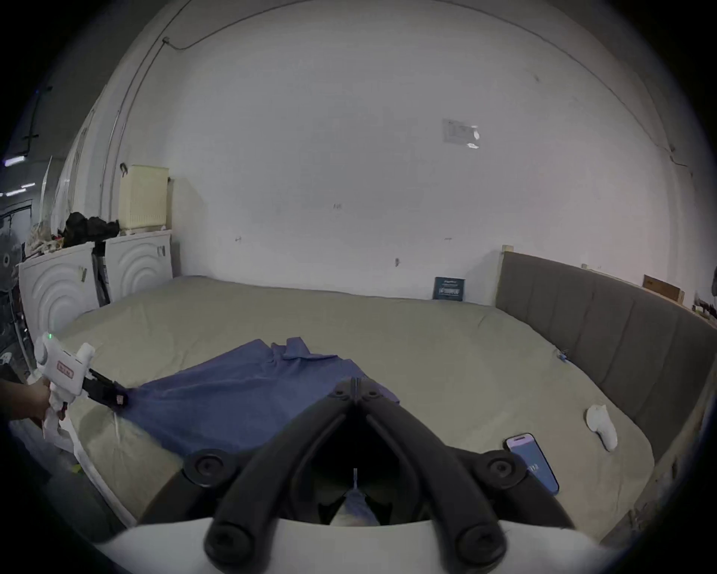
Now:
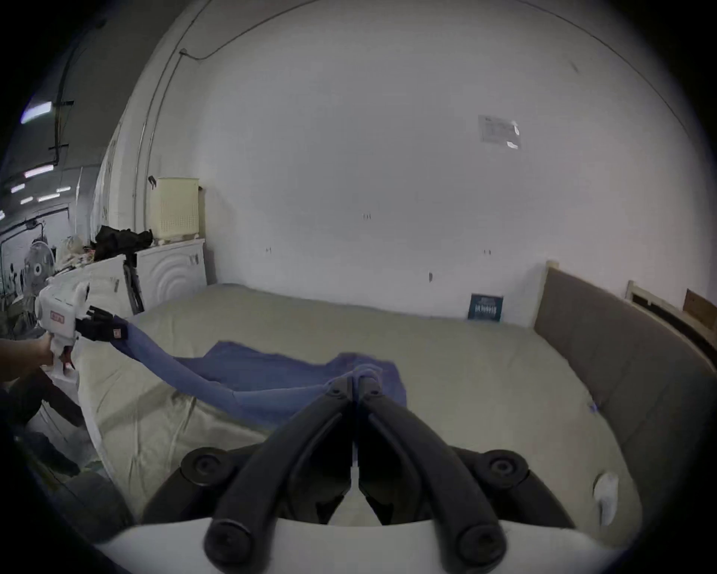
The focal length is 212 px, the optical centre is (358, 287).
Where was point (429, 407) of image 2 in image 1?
[414, 362]
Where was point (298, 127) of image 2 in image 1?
[275, 120]
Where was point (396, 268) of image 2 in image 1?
[364, 254]
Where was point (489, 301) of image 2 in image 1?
[451, 283]
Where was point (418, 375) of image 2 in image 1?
[397, 340]
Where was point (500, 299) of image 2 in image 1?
[461, 281]
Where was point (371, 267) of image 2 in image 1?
[340, 254]
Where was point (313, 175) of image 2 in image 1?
[286, 166]
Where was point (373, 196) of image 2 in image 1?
[344, 187]
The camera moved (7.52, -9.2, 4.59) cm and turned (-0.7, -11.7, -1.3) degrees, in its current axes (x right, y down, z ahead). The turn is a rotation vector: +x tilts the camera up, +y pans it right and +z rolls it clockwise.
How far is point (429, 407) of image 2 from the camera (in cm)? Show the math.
In image 1: (414, 362)
Lens distortion: too large to triangulate
Depth ≈ 44.0 cm
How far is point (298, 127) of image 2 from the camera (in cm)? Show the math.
In image 1: (275, 120)
Lens distortion: too large to triangulate
Depth ≈ 101.8 cm
